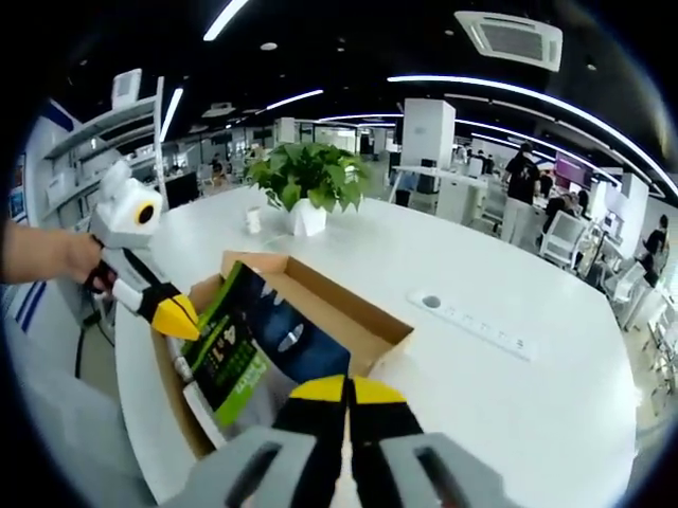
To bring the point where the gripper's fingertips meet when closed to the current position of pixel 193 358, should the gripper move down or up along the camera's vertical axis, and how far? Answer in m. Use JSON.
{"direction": "down", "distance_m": 0.028}

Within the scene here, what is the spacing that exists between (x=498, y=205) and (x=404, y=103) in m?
4.025

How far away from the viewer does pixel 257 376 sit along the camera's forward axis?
0.144 m

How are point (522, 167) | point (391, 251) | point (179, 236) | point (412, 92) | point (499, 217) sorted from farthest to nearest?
point (412, 92), point (499, 217), point (522, 167), point (179, 236), point (391, 251)

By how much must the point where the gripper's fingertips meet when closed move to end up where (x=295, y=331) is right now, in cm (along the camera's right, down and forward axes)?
(-4.8, -1.4, 2.2)

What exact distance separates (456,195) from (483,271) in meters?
2.580

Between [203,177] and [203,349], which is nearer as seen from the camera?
[203,349]

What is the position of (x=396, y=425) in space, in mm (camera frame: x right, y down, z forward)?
(17, 52, 61)

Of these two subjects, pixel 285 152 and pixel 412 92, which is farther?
pixel 412 92

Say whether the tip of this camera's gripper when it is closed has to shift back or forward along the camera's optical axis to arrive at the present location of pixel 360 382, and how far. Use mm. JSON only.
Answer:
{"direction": "back", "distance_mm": 29}

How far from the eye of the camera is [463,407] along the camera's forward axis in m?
0.238

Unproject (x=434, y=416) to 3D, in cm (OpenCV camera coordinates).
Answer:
(11.5, 19.0, 23.3)

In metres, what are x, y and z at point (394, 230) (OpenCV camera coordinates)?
(0.165, -0.148, 0.762)

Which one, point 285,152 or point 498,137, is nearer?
point 285,152

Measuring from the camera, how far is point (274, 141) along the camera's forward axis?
581.8cm

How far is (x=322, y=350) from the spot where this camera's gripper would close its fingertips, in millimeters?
29

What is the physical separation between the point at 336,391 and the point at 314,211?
0.626 metres

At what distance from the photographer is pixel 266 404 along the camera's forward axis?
0.128 metres

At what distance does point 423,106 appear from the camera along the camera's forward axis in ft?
13.455

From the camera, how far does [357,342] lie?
31.2 centimetres

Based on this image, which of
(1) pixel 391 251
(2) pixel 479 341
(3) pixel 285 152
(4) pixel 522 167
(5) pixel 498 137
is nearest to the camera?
(2) pixel 479 341

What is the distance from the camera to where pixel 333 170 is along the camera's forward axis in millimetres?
535

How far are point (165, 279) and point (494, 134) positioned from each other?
7316 millimetres

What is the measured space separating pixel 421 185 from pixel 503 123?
358.6cm

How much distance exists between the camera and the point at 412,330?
0.303 meters

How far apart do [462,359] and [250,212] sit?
0.721 m

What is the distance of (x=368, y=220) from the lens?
0.835 m
